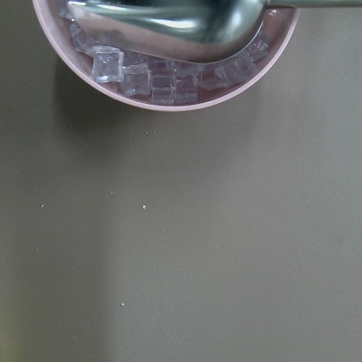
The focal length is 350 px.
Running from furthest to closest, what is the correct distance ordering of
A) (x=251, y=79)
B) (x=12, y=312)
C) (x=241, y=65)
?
1. (x=12, y=312)
2. (x=241, y=65)
3. (x=251, y=79)

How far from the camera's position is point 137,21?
0.858 feet

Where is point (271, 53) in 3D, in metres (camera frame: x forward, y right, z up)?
(0.269, 0.071, 0.099)

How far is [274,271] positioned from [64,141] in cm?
25.1

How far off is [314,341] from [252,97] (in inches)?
10.40

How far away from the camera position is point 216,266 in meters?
0.359

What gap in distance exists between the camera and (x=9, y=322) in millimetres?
346

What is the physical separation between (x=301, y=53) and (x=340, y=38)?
0.047m

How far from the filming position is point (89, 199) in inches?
13.78

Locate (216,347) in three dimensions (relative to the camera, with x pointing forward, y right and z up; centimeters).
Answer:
(35.9, 3.7, -17.2)

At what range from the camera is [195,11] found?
0.252 metres

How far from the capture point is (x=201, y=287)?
358mm

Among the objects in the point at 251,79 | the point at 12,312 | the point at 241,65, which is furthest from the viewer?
the point at 12,312

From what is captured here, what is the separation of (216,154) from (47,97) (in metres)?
0.177

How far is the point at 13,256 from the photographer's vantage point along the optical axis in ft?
1.135

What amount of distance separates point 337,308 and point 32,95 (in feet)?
1.250

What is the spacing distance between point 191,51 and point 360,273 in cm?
28.9

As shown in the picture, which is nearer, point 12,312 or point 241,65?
point 241,65

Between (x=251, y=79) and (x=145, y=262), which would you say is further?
(x=145, y=262)

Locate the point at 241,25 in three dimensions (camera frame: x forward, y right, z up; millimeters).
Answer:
(252, 44, 113)

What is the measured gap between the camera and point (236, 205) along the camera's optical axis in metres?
0.359

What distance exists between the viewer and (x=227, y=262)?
1.179 ft

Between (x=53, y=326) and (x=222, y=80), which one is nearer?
(x=222, y=80)
